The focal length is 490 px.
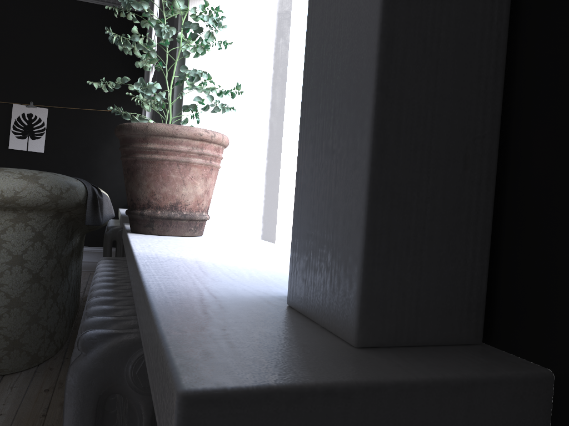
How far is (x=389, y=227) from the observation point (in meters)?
0.42

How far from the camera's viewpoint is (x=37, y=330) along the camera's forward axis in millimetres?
2854

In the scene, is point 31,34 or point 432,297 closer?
point 432,297

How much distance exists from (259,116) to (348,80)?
5.58 ft

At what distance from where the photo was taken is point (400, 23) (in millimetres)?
415

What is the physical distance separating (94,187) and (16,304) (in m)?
0.80

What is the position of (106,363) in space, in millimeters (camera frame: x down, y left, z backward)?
(214, 270, -748)

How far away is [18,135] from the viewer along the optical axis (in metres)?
6.21

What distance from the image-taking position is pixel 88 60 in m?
6.45

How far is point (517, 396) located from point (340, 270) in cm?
17

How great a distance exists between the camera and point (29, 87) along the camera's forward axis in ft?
20.5

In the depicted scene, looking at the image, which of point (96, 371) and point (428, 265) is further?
point (96, 371)

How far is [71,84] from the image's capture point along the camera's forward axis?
640 cm

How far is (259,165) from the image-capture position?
2129 millimetres

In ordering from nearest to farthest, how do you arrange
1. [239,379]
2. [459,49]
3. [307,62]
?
[239,379]
[459,49]
[307,62]

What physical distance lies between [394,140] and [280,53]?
1842mm

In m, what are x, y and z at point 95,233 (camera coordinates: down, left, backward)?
(0.14, 2.52, -6.59)

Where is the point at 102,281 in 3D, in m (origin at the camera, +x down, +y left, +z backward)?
(0.15, 0.46, -1.25)

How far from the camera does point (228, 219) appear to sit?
2095mm

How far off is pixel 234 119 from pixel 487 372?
72.0 inches

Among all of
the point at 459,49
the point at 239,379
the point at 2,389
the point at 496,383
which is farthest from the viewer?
the point at 2,389

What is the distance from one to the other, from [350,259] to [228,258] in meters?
0.64

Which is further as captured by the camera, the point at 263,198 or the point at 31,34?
the point at 31,34
